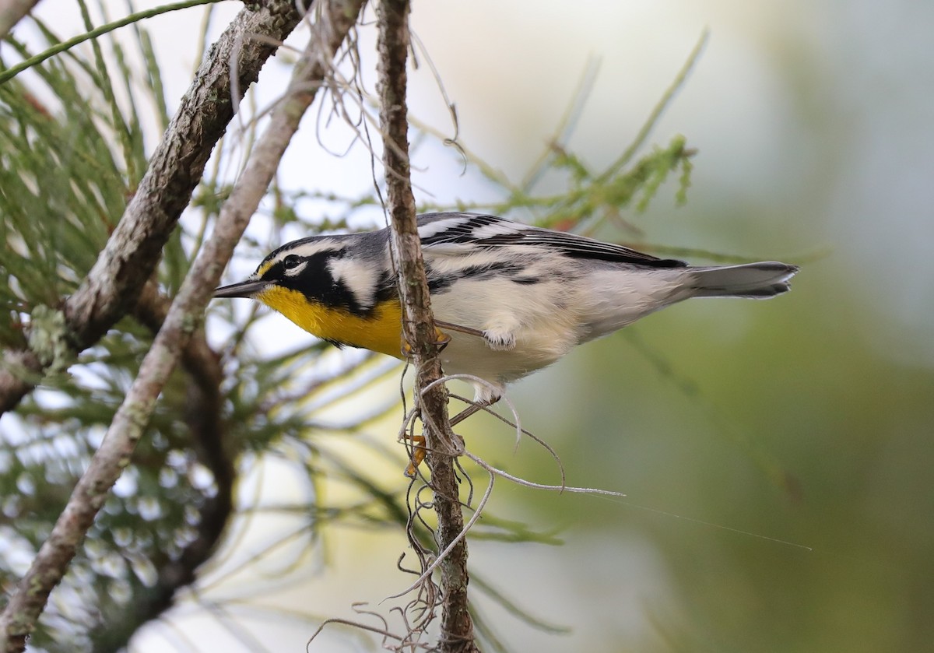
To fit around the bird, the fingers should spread 42 mm.
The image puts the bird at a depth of 291 mm.
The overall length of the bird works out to 128 mm.
